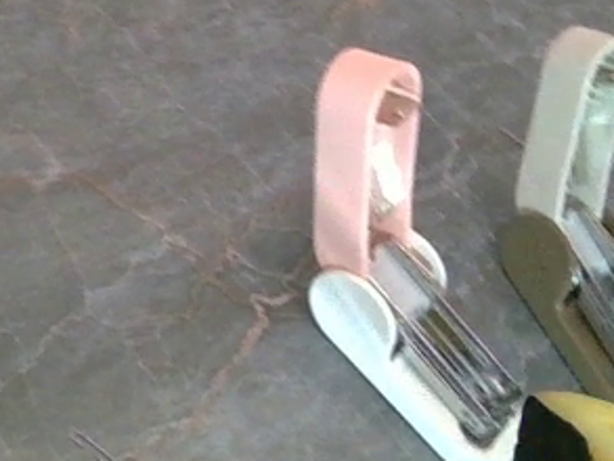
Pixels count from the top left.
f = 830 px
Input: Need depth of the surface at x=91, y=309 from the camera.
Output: Roughly 0.203 m
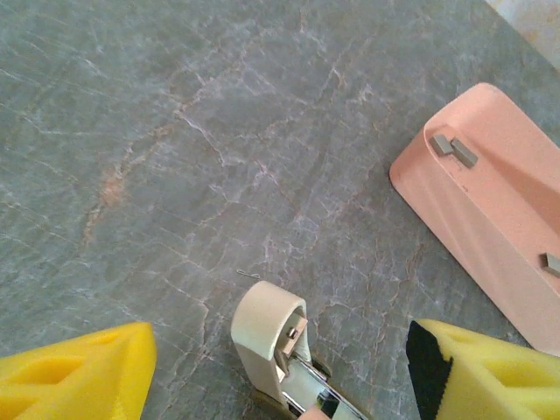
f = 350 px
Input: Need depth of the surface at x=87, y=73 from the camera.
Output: Roughly 0.193 m
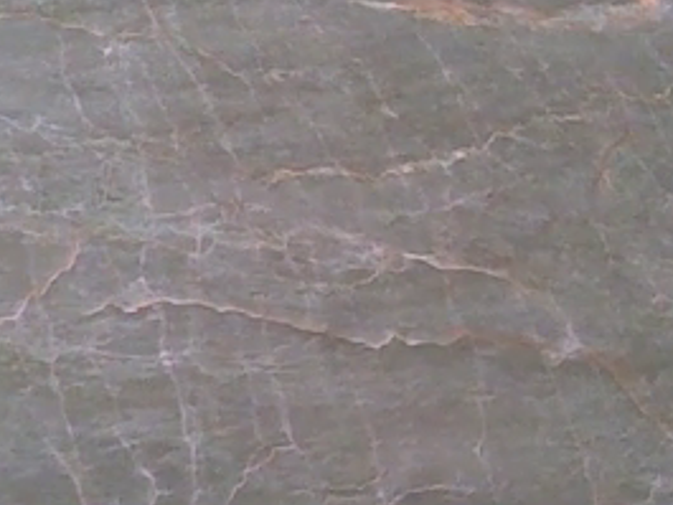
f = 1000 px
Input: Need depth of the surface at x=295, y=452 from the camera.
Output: Roughly 0.178 m
